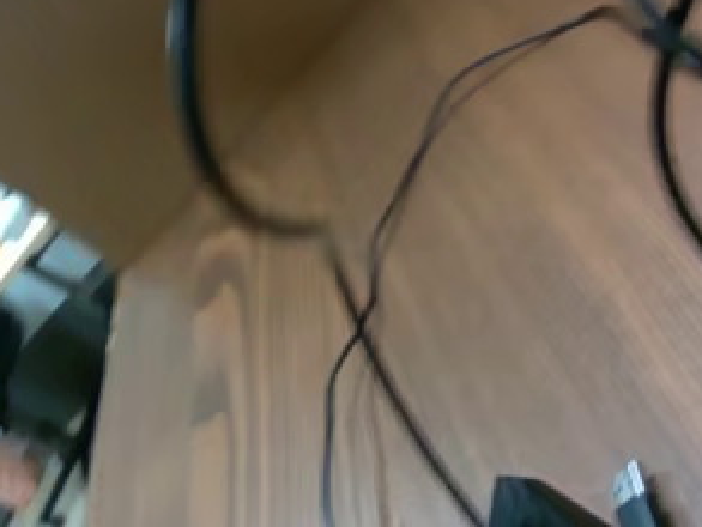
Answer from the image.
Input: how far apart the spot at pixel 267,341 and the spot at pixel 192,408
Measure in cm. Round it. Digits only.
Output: 8
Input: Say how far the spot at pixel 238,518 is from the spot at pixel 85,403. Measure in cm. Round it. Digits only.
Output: 243
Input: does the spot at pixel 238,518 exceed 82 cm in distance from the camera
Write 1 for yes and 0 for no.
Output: 0
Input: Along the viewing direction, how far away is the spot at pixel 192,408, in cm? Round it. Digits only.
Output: 54
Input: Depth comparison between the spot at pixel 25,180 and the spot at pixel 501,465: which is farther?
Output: spot at pixel 25,180
